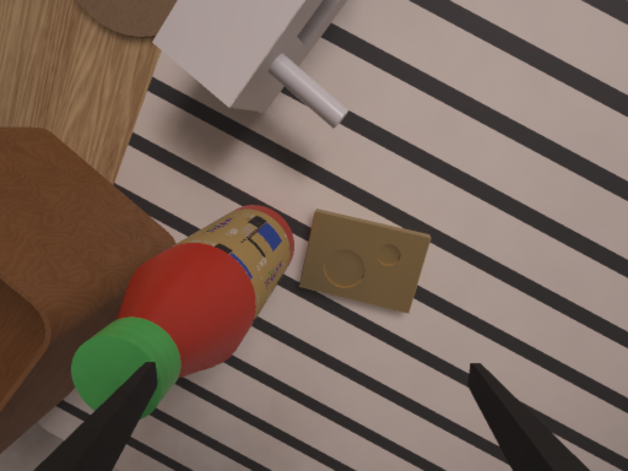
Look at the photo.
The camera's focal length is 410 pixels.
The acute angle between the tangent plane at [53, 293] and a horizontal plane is 90 deg.
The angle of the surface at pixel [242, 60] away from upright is 90 deg.
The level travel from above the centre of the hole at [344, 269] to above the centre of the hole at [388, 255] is 3 cm.
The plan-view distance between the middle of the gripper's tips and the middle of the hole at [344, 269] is 2 cm.
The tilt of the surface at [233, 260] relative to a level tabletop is 90 deg.
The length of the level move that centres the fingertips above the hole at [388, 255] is 3 cm.
